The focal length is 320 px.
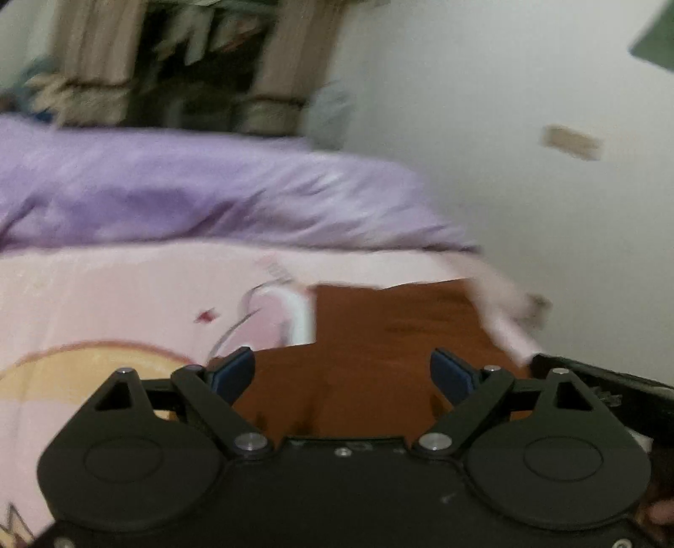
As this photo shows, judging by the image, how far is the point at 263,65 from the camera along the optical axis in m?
1.950

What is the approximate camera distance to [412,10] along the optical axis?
1.496m

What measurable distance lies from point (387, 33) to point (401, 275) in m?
2.077

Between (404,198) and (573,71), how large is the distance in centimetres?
96.3

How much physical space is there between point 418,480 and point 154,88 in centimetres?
331.7

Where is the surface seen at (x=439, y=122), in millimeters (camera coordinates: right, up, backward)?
(475, 774, -1419)

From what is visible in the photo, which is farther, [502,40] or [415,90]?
[415,90]

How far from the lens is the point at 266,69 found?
6.446 ft

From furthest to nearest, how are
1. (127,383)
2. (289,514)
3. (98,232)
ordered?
(98,232)
(127,383)
(289,514)

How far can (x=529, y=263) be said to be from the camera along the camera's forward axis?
105.3 cm

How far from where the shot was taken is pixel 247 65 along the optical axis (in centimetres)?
243.3

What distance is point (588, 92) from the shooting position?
0.766 meters

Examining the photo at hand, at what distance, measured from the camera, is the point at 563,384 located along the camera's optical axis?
0.077 metres

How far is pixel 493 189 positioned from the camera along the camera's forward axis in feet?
3.901

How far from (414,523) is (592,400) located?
0.068 m

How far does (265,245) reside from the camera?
46.9 centimetres

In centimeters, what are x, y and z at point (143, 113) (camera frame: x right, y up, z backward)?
(-193.9, 154.3, -224.7)

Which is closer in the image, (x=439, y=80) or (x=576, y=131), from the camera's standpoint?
(x=576, y=131)

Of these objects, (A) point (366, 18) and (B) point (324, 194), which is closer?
(B) point (324, 194)

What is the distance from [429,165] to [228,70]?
88.56 inches

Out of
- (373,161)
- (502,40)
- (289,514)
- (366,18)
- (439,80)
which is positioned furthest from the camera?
(366,18)

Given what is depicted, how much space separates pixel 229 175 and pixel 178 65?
268.9 centimetres

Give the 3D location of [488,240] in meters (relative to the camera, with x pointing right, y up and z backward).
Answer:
(0.592, 0.143, -1.222)
